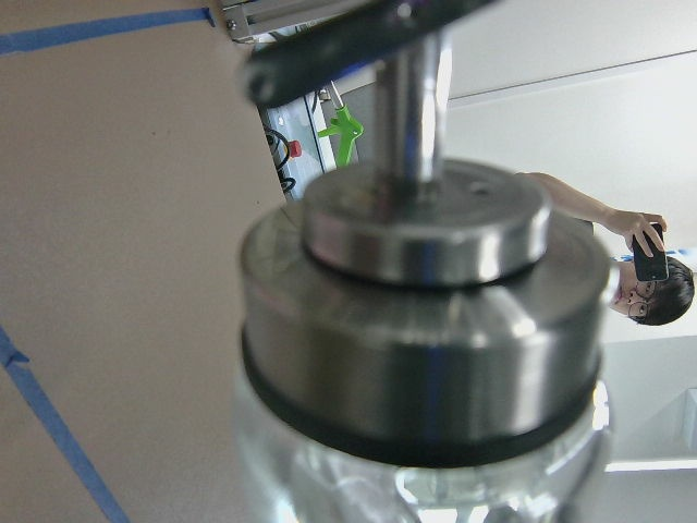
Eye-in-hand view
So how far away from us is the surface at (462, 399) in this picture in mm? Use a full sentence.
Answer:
From the viewpoint of this photo, the surface at (462, 399) is 214 millimetres away.
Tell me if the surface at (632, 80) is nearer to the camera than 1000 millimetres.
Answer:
Nope.
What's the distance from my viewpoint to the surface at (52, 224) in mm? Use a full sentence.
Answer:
From the lens, the surface at (52, 224) is about 268 millimetres away.
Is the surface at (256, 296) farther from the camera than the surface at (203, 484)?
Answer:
Nope.
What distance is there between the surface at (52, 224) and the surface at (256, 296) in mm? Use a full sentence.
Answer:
Going straight from the surface at (52, 224) to the surface at (256, 296) covers 122 millimetres.
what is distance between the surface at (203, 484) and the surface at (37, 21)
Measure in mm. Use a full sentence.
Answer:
Between the surface at (203, 484) and the surface at (37, 21), the distance is 319 millimetres.
